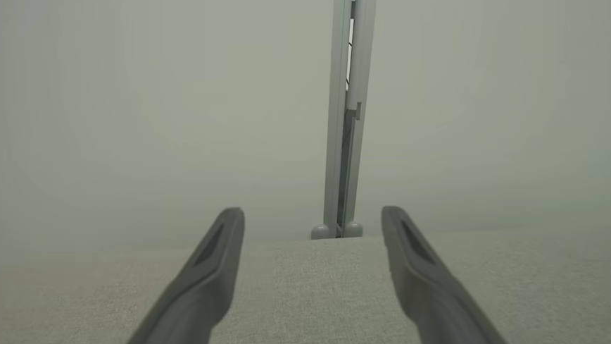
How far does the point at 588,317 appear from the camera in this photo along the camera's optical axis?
0.298m

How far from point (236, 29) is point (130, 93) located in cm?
22.0

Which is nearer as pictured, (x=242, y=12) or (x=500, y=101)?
(x=242, y=12)

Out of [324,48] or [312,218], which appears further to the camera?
[312,218]

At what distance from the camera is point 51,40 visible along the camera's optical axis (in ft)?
1.921

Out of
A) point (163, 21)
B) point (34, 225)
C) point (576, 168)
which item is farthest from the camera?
point (576, 168)

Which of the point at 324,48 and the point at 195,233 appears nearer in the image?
the point at 324,48

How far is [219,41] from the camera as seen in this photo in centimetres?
61.3

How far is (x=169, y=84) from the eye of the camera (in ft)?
2.062

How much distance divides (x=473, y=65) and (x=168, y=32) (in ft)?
1.848

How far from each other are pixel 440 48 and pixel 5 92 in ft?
2.570

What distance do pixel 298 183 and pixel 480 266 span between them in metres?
0.407

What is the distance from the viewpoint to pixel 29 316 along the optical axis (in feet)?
1.029

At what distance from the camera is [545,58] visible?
2.214 feet

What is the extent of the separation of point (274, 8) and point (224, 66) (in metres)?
0.131

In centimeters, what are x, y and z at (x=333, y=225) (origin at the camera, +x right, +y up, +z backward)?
(6.3, -11.9, -76.7)

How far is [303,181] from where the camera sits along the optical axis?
71.8 cm

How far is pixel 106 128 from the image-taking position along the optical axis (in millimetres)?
644

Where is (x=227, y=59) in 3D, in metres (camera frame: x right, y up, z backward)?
(-0.137, 0.198, -0.624)

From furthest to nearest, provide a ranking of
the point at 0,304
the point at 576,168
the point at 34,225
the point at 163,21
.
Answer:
the point at 576,168, the point at 34,225, the point at 163,21, the point at 0,304

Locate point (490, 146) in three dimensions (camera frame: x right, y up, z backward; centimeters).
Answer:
(39.9, 5.6, -73.2)

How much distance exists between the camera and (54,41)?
0.587 meters

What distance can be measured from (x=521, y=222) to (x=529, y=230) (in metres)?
0.364
